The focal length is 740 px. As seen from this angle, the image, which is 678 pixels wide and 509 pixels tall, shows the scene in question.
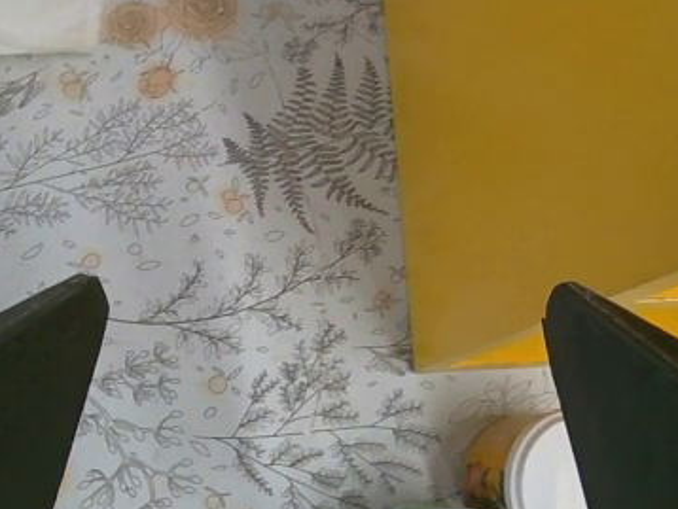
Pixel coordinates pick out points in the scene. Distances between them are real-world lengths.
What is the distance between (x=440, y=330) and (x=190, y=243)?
13.7 cm

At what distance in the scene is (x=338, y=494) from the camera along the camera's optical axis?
36.4 centimetres

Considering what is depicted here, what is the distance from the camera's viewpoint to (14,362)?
11.2 centimetres

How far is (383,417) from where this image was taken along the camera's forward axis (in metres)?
0.378

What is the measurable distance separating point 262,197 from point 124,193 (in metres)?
0.072

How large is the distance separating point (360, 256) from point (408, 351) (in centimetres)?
5.6

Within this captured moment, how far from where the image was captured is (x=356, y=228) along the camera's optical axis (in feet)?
1.312

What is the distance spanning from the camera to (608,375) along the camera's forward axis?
0.385ft

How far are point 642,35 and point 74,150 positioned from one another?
11.80 inches

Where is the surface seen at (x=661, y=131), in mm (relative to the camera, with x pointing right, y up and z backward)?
(75, 29, -169)

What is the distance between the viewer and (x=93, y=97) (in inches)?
15.51

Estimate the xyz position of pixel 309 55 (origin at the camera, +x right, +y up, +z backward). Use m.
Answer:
(-0.017, 0.116, -0.421)

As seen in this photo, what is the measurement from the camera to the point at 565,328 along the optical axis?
0.140 m

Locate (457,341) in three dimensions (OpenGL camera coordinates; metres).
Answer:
(0.050, -0.037, -0.317)

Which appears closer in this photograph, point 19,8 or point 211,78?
point 19,8

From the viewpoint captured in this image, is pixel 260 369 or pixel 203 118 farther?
pixel 203 118

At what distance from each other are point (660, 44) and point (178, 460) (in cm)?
28.3

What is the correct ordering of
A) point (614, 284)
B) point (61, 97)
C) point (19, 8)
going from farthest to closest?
1. point (61, 97)
2. point (19, 8)
3. point (614, 284)

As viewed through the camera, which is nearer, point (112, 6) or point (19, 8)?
point (19, 8)

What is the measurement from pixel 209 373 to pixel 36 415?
0.251 m

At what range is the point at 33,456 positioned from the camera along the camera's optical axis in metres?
0.120

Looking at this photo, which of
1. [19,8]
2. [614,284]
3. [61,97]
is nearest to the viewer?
[614,284]

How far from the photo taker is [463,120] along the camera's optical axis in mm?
302
